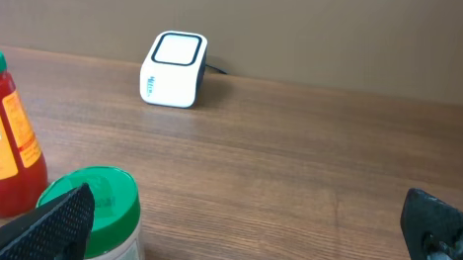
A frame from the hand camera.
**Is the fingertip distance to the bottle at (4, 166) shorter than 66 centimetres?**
yes

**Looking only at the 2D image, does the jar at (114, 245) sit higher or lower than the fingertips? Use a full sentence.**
The jar at (114, 245) is lower in the 2D image.

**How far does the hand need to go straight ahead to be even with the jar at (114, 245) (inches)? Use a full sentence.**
In the gripper's forward direction, the gap from the tips to the jar at (114, 245) measures 2.7 inches.

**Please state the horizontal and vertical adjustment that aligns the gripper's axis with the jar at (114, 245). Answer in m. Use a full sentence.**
The in-plane displacement from the gripper axis to the jar at (114, 245) amounts to 0.085 metres to the left and 0.105 metres down.

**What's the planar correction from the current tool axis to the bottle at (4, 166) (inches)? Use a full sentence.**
The sideways and vertical offset from the gripper's axis to the bottle at (4, 166) is 8.3 inches to the left and 4.1 inches down.

